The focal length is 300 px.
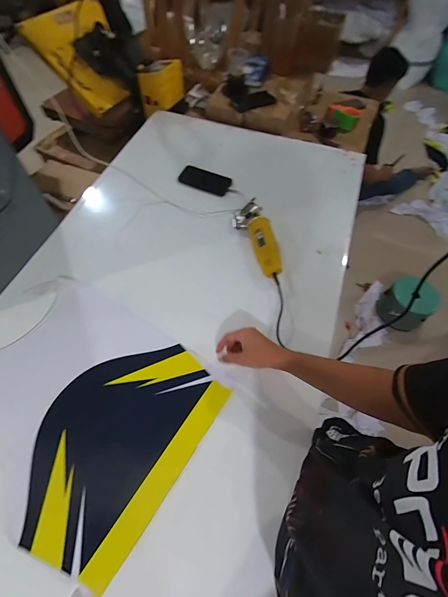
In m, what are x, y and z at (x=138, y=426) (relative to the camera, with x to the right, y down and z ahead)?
(-0.175, 0.263, 0.622)

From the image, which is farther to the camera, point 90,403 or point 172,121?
point 172,121

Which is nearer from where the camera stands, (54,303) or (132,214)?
(54,303)

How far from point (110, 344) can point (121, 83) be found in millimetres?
1123

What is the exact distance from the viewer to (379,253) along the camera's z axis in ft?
6.103

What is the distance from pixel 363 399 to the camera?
516mm

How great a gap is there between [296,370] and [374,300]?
1.237 meters

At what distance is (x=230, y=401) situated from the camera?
2.078ft

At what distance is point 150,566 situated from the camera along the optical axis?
0.507 meters

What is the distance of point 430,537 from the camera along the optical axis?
0.724ft

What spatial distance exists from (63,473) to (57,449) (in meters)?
0.044

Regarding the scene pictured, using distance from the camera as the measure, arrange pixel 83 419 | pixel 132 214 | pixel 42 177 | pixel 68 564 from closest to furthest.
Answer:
pixel 68 564 → pixel 83 419 → pixel 132 214 → pixel 42 177

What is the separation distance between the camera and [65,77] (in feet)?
3.806

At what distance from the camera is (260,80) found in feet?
3.959

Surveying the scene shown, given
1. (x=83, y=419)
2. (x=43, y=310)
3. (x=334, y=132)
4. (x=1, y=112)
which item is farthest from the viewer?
(x=334, y=132)

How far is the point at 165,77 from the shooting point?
44.98 inches

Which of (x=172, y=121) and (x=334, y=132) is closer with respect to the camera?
(x=172, y=121)

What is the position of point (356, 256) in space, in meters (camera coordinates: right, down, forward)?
(0.809, -0.254, 1.851)

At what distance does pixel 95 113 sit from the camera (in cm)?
118.1

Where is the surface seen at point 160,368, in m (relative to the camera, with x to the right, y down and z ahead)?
(-0.139, 0.153, 0.665)

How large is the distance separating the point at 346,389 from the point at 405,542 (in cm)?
31.9

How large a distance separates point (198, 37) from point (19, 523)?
201.5 centimetres

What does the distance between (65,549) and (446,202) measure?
2.330 meters
